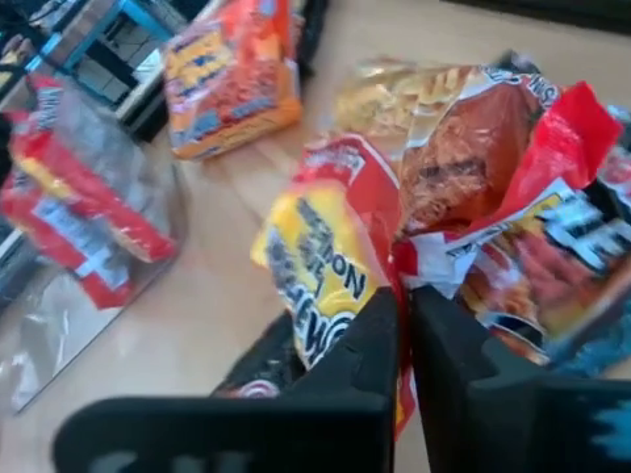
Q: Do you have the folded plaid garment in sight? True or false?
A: false
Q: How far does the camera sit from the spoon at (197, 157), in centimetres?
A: I can't tell, because I don't see any spoon.
Q: Need depth of the point at (610, 346) from the camera. Report lengths in centimetres.
A: about 11.7 cm
Q: closer one? the point at (174, 262) / the red-and-yellow packet at (327, 263)
A: the red-and-yellow packet at (327, 263)
Q: camera to the point at (168, 118) distance pls
Report lengths in centimetres.
A: about 41.3 cm
